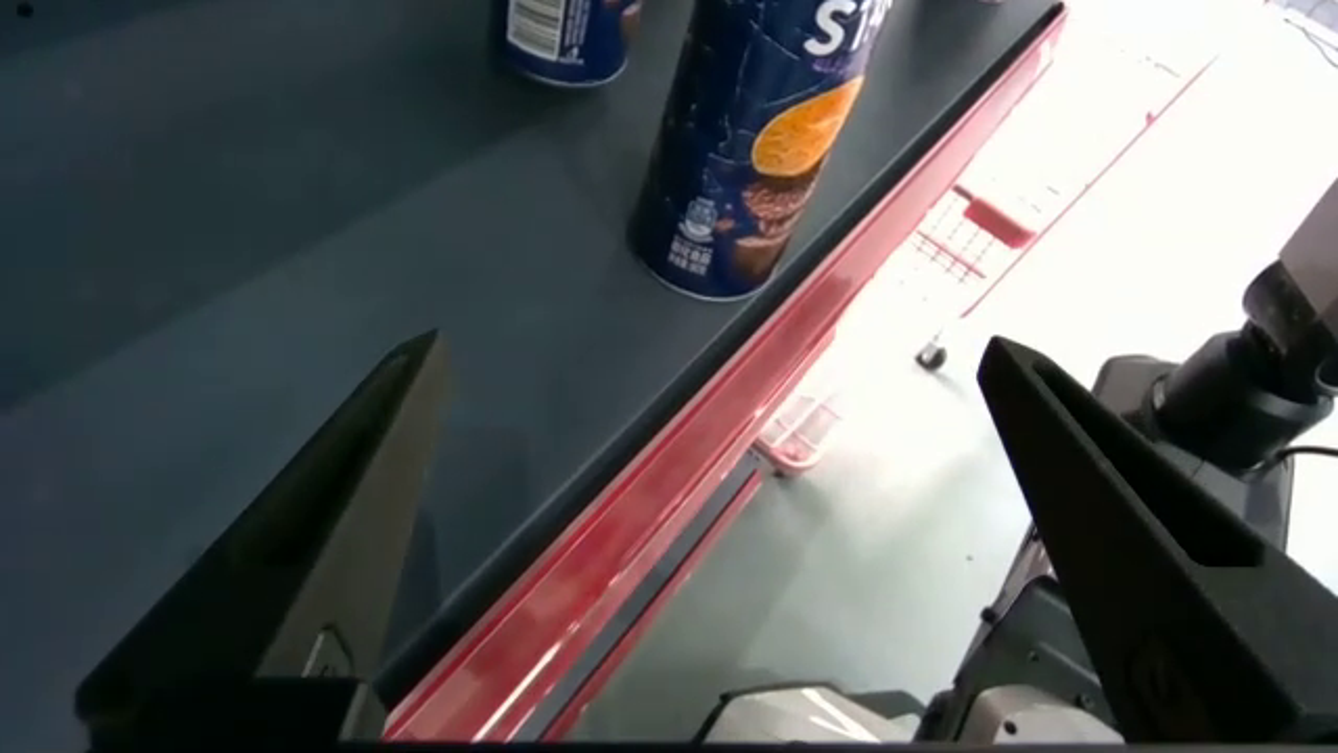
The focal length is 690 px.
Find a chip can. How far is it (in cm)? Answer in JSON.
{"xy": [774, 61], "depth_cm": 20.2}
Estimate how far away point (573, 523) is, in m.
0.22
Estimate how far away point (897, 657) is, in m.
1.19
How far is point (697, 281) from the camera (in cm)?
27.5
